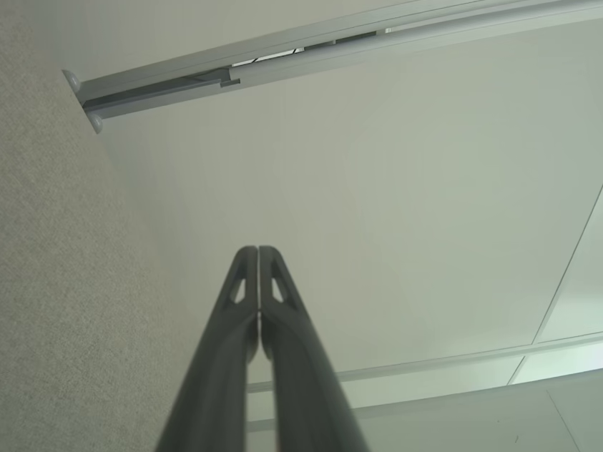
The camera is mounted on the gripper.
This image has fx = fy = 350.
Operator: Camera-to-point at (134, 408) range? (in m) No need to be exact.
Robot: Depth: 0.29 m.
Operator: Determine whether the point at (128, 338) is positioned farther from the camera than the point at (420, 303).
Robot: no
Operator: Checking: how far is the point at (107, 60) from the point at (420, 303)? (in m) No need to be exact.
Robot: Best guess: 0.87 m.
Operator: Which is the closer of the two, the point at (107, 60) or the point at (470, 400)?
Robot: The point at (107, 60), it seems.
Operator: How far away does the point at (450, 18) sit from the point where this was shot? (in m) No need to be exact.
Robot: That's 0.50 m.
